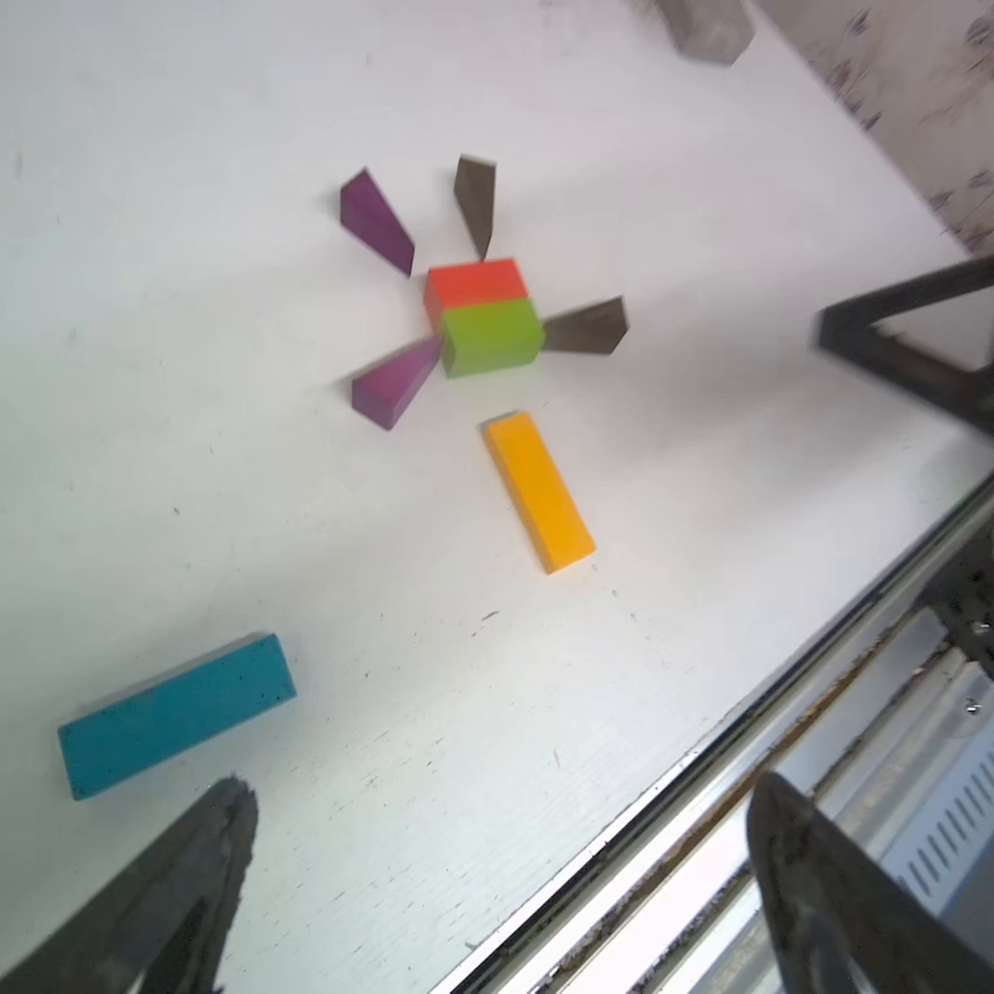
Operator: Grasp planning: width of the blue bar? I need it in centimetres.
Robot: 3.3 cm.
